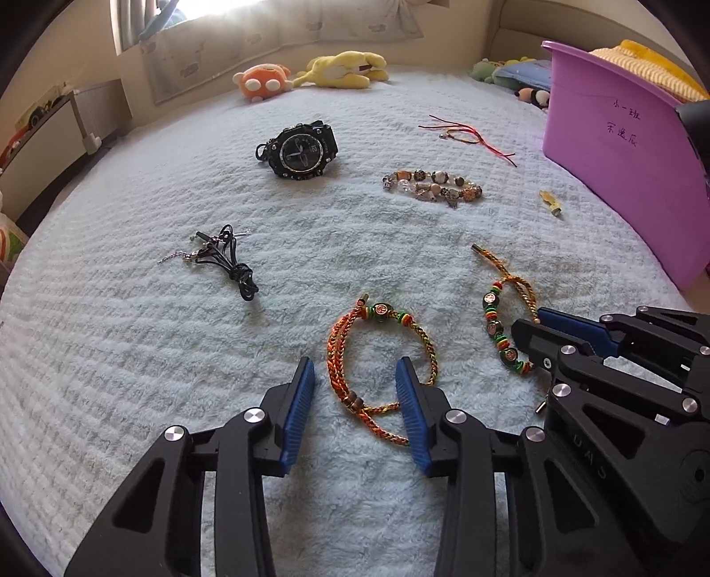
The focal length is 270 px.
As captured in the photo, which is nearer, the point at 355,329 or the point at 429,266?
the point at 355,329

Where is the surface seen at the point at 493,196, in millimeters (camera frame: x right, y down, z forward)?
(120, -87, 205)

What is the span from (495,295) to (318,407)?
108mm

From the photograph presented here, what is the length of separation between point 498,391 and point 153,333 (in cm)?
19.3

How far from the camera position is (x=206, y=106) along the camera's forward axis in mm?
589

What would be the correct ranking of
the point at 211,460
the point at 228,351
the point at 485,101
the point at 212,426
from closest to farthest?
the point at 211,460 < the point at 212,426 < the point at 228,351 < the point at 485,101

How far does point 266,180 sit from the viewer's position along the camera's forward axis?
0.744 feet

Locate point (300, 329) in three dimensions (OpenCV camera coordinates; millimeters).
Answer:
(-28, 16, 133)

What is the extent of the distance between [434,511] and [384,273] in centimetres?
12.3

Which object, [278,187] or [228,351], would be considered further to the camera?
[278,187]

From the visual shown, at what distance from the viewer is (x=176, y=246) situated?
0.594 feet

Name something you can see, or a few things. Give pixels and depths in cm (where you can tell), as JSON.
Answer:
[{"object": "pale blue quilted blanket", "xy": [133, 355], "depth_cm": 12.3}, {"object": "orange braided bracelet", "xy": [377, 355]}]

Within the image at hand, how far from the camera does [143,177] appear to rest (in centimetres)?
28.8

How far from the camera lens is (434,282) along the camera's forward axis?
0.485 ft

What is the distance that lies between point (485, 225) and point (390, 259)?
0.082m

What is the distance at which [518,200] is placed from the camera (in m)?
0.204

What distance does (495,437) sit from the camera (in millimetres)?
70

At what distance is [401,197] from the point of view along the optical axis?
198 millimetres
